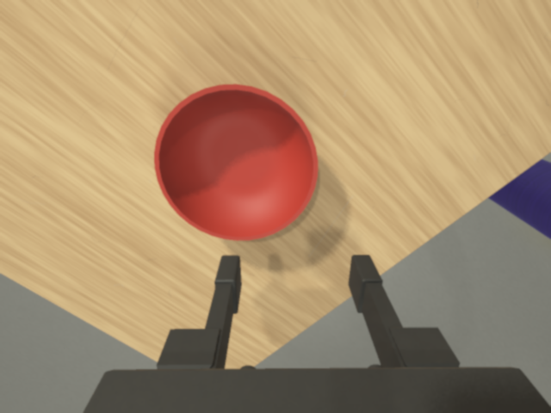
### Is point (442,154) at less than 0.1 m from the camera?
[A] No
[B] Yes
[A] No

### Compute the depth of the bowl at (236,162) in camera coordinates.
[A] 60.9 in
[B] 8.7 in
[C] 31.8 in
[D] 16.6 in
[B] 8.7 in

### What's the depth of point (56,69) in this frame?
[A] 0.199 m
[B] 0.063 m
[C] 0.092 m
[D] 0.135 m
[A] 0.199 m

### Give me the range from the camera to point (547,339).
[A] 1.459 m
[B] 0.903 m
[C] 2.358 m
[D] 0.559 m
[A] 1.459 m

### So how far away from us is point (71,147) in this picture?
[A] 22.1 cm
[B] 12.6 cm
[A] 22.1 cm

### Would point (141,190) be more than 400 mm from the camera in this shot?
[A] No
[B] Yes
[A] No

